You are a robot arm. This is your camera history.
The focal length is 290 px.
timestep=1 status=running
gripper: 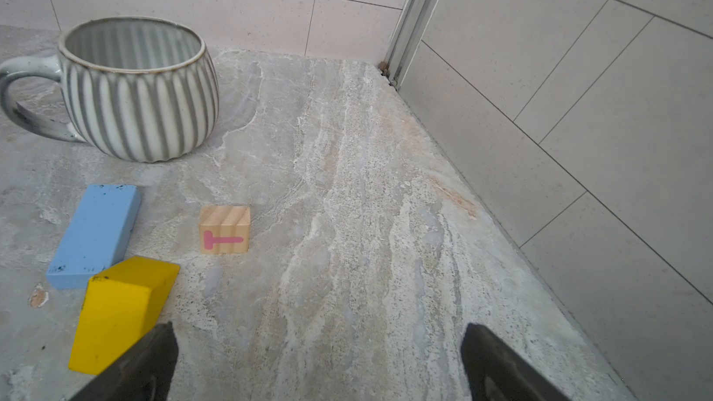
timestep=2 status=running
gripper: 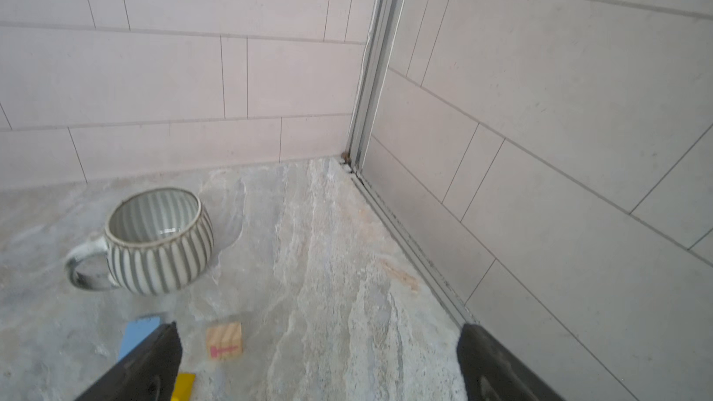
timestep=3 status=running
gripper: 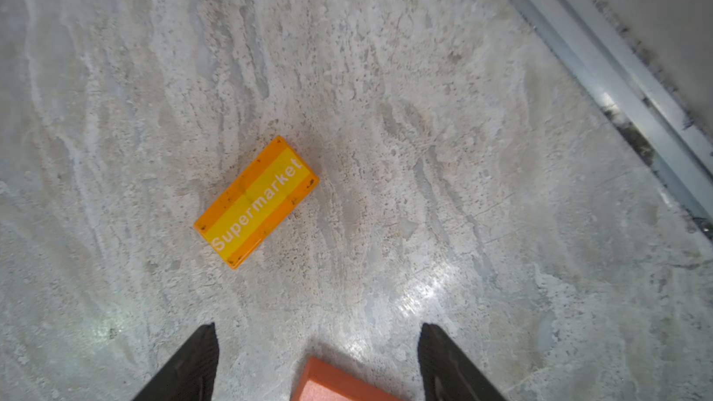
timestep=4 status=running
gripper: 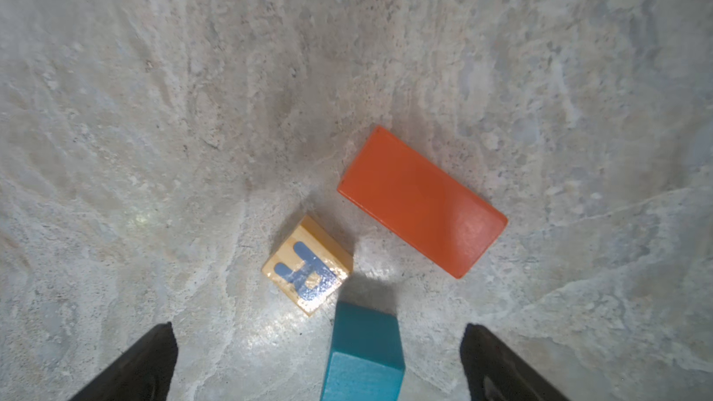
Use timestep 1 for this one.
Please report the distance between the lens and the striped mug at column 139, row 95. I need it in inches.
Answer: It's roughly 7.2 inches from the lens.
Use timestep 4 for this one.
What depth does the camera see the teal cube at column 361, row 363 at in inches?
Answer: I'd say 4.5 inches.
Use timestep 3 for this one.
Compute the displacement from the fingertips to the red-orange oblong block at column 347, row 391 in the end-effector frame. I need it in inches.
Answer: It's 0.7 inches right, 2.5 inches down and 0.8 inches forward.
